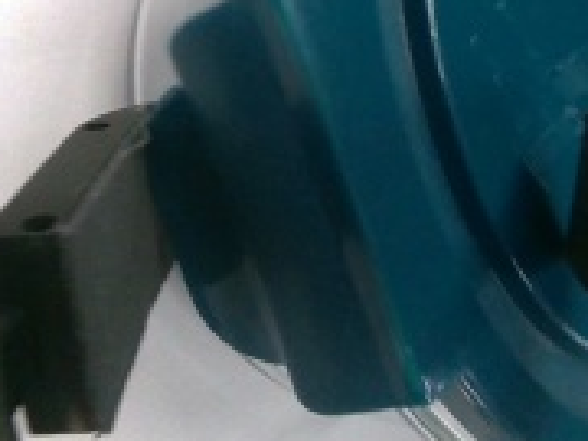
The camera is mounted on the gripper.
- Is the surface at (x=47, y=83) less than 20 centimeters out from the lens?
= yep
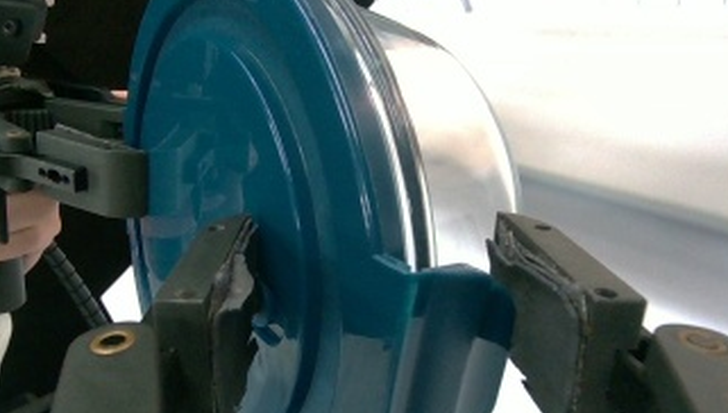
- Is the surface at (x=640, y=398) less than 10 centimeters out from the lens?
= yep
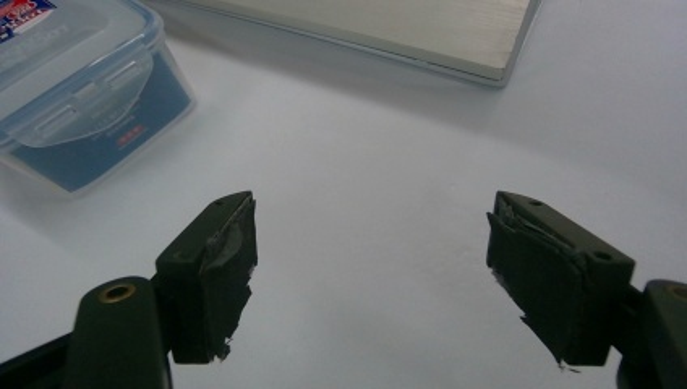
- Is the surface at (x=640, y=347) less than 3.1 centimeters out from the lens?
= nope
